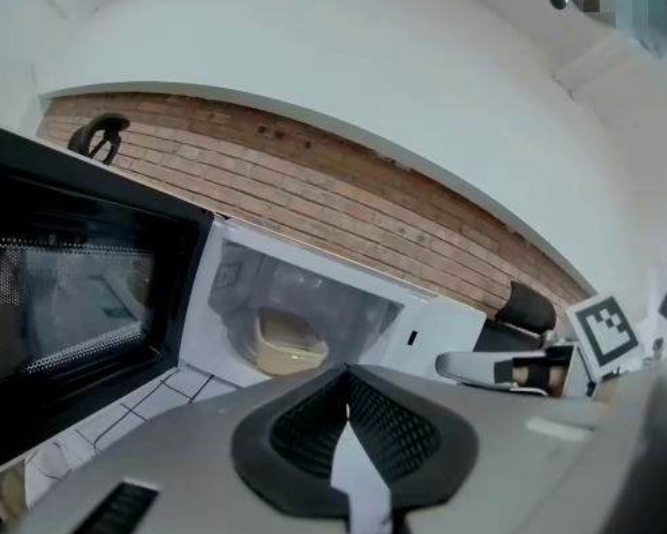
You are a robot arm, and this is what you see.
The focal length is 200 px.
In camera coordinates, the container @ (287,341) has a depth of 31 cm.
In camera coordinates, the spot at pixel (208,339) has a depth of 29 cm.
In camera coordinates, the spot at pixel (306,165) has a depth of 70 cm.
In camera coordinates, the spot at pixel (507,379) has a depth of 12 cm.
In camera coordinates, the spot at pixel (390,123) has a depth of 58 cm.
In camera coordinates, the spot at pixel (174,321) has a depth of 23 cm.
